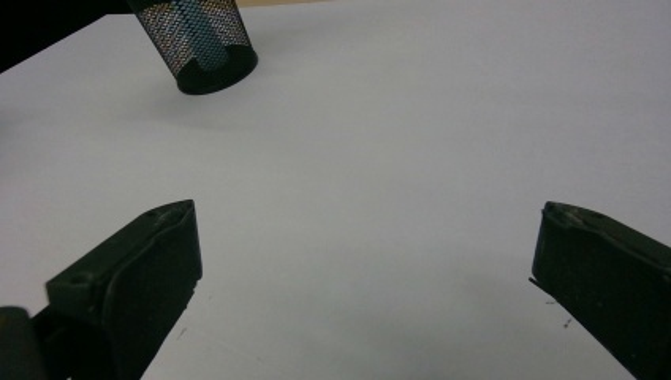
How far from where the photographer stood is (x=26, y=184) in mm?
275

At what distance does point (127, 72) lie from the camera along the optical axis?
0.39 m

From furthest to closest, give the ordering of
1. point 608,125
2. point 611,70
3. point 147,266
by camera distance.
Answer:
point 611,70 > point 608,125 > point 147,266

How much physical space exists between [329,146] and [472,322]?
0.14 meters

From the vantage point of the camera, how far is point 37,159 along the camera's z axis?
0.30 meters

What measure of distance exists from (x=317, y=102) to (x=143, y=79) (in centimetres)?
22.3

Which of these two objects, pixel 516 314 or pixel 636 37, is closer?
pixel 516 314

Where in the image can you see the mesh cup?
(197,43)

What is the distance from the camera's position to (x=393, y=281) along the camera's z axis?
0.16 metres

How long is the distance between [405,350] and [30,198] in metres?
0.29

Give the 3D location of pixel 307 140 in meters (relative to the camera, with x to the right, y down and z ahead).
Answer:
(-0.019, -0.034, 0.238)

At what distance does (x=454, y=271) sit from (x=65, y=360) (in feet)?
0.46

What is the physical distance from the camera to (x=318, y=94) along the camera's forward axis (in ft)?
0.90

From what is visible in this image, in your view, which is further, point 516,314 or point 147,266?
point 516,314

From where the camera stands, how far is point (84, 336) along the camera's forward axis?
50 mm

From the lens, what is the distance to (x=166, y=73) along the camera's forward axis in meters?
0.37

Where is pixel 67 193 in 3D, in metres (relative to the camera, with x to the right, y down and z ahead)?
(-0.200, 0.004, 0.255)

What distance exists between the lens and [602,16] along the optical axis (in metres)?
0.26
